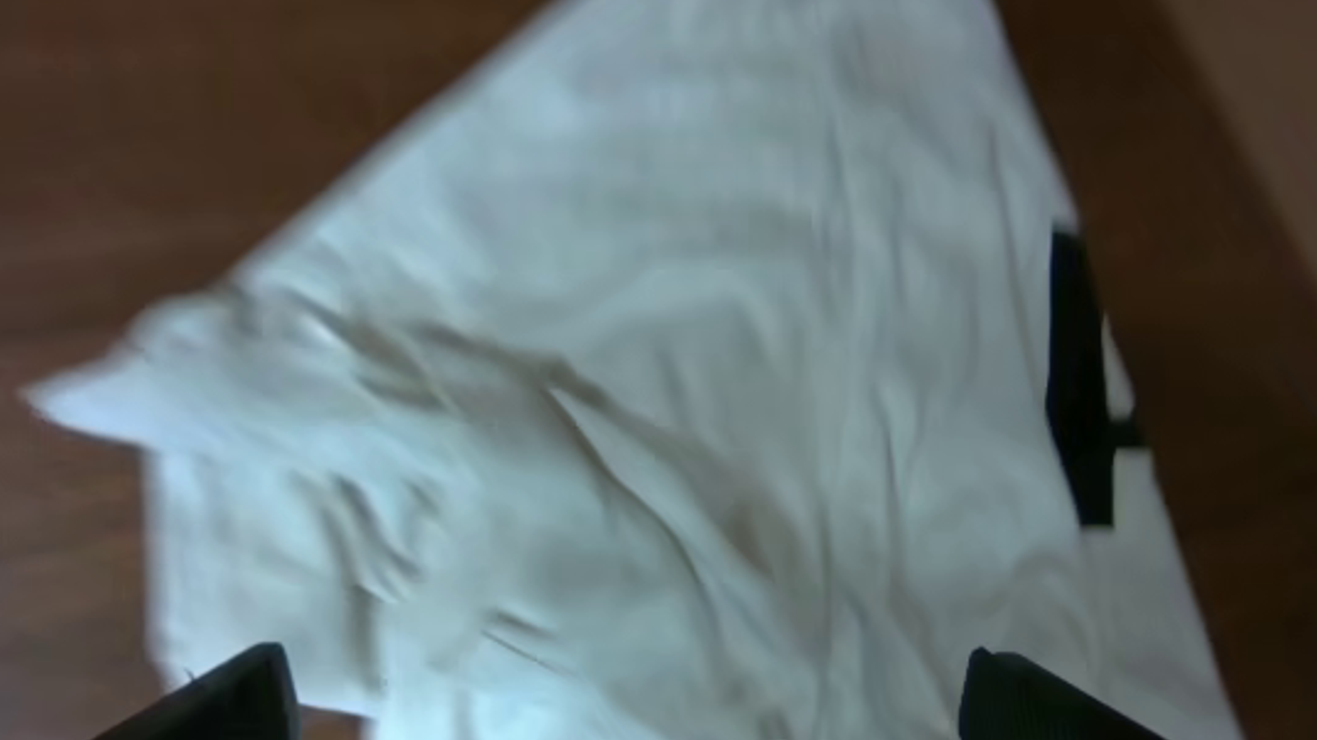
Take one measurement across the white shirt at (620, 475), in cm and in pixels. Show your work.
True size ≈ 26.0 cm
Edges: (150, 625), (1101, 323)
Size in pixels = √((1101 − 150)² + (625 − 323)²) = 998 px
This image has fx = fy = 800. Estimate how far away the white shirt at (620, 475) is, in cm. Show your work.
Depth = focal length × true size / size in pixels = 800 × 26.0 / 998 = 20.8 cm
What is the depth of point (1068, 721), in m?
0.075
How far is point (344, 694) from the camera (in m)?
0.166
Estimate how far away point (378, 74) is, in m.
0.210
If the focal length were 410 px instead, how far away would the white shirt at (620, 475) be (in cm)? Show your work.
Depth = focal length × true size / size in pixels = 410 × 26.0 / 998 = 10.7 cm
